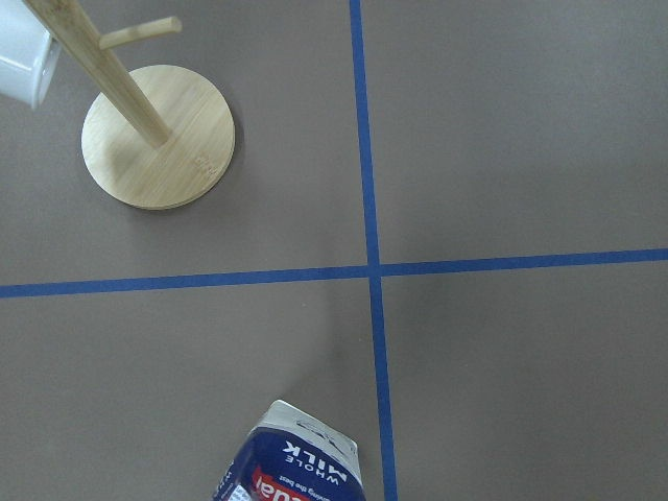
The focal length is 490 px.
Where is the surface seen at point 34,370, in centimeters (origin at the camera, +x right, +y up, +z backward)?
(-23.8, -9.3, -38.4)

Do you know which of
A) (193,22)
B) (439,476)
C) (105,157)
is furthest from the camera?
(193,22)

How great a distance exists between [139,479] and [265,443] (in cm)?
18.4

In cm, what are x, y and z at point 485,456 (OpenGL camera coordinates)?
(11.8, -15.8, -37.8)

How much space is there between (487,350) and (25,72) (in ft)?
1.219

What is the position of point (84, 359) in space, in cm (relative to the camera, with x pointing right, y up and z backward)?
(-19.9, -8.5, -38.6)

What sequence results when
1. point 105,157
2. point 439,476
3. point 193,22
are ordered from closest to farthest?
1. point 439,476
2. point 105,157
3. point 193,22

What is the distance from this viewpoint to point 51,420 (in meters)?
0.378

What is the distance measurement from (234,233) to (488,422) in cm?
25.5

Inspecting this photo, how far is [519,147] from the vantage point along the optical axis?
421 millimetres

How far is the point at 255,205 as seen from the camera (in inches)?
16.11

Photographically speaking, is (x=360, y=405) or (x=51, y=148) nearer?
(x=360, y=405)

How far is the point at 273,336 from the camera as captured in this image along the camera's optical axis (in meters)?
0.391

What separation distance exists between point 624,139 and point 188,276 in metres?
0.392

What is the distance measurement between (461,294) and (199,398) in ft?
0.741

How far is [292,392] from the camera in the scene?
384 mm

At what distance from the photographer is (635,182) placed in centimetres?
41.7

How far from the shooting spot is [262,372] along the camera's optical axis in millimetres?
386

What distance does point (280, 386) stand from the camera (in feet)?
1.262

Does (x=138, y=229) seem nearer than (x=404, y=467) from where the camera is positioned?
No

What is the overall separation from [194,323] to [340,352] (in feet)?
0.394

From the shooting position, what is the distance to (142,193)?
0.397 m

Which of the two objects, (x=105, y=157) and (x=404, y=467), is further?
(x=105, y=157)
